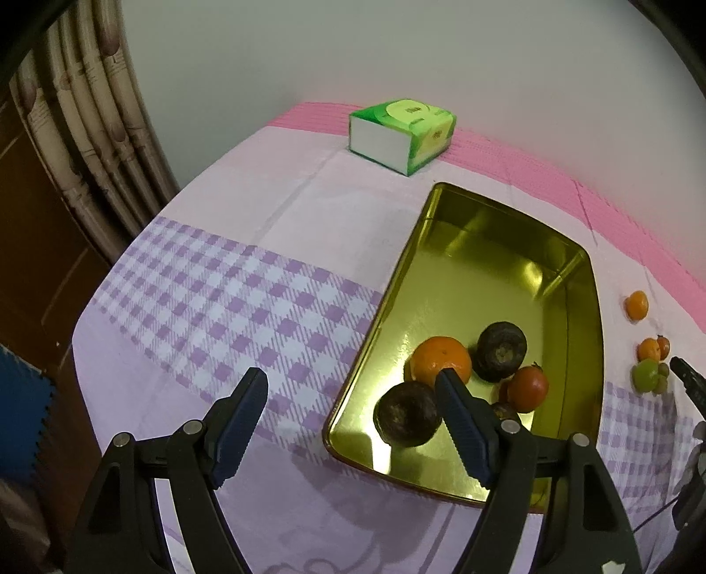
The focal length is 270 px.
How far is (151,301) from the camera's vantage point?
21.0cm

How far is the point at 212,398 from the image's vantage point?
6.65 inches

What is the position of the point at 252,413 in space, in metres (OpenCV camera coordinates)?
(-0.036, 0.042, 0.090)

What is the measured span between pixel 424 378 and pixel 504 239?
0.17m

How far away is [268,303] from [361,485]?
0.15 meters

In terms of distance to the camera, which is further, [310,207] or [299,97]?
[299,97]

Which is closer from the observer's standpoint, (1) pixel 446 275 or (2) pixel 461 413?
(2) pixel 461 413

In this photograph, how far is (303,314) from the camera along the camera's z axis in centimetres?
20.4

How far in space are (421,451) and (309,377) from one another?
0.300 feet

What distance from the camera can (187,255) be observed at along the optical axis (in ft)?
0.78

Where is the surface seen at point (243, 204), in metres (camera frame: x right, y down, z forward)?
(-0.121, -0.106, 0.275)

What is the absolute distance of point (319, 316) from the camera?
20.4 centimetres

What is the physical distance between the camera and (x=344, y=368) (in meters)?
0.18

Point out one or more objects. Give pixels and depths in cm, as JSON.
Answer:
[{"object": "tin", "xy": [569, 318], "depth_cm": 20.1}]

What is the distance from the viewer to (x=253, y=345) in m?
0.19

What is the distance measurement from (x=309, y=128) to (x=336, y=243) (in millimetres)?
272

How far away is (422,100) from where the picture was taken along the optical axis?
15.18 inches
